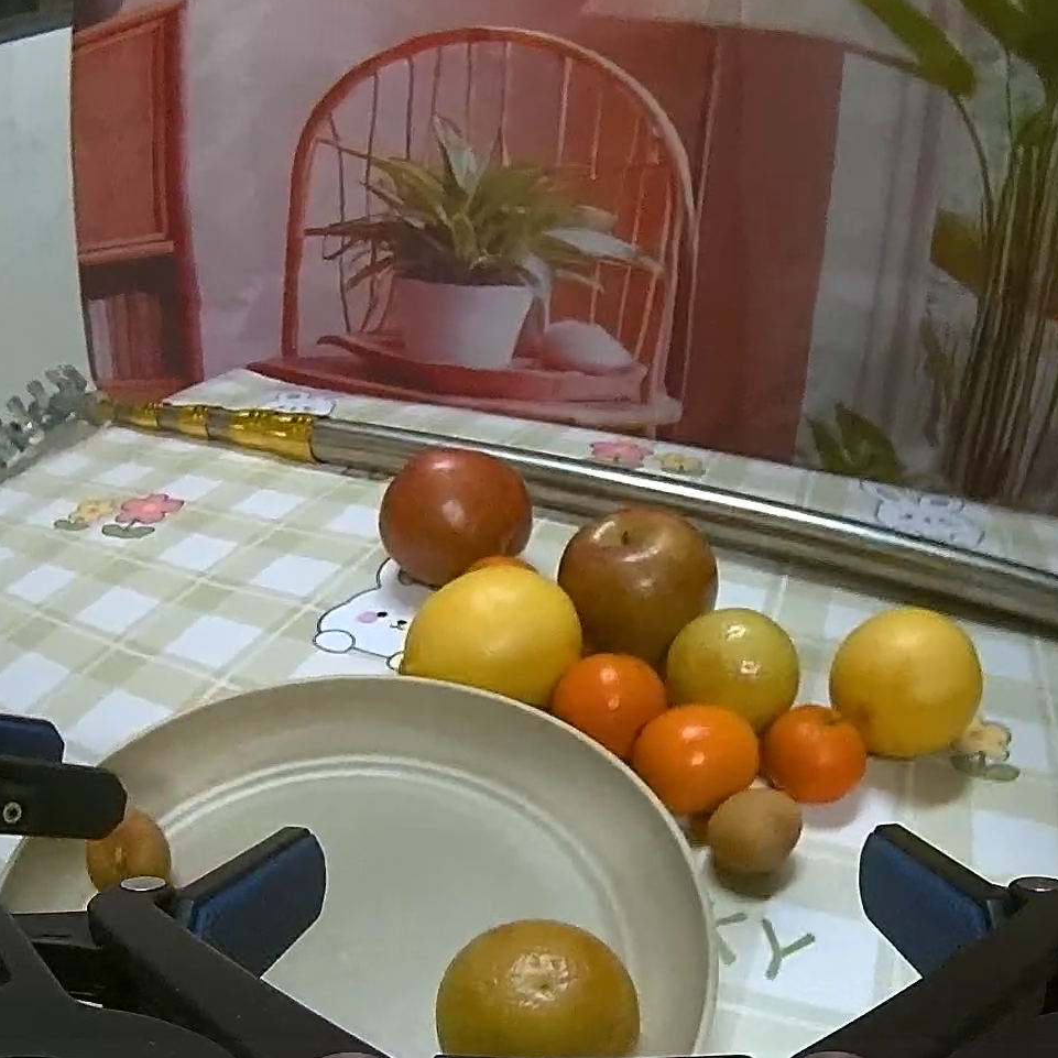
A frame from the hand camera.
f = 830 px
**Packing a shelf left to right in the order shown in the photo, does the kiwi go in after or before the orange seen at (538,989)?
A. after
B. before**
A.

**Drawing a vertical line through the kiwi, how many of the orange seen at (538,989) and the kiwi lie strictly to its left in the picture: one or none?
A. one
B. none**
A.

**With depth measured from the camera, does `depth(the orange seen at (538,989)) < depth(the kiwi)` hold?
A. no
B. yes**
B.

